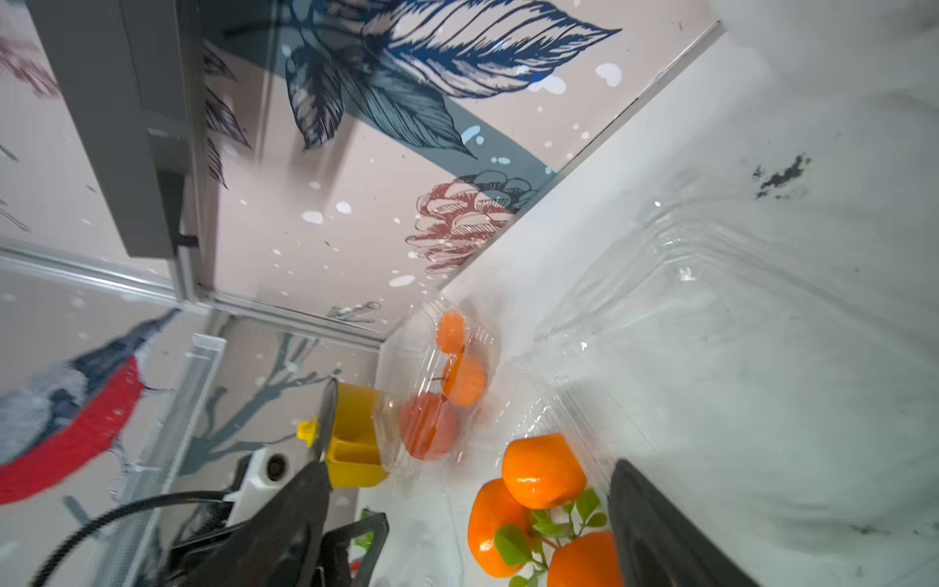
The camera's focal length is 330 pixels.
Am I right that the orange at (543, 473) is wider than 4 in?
no
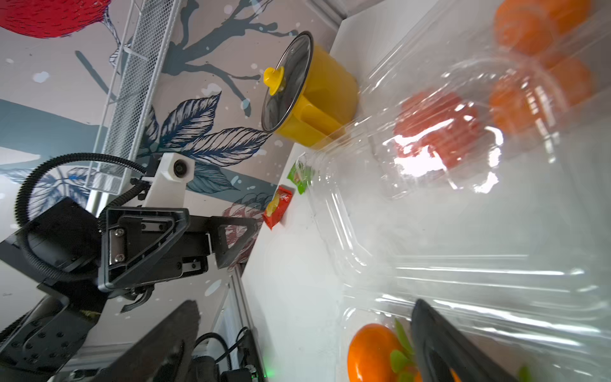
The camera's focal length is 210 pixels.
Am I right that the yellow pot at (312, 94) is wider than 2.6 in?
yes
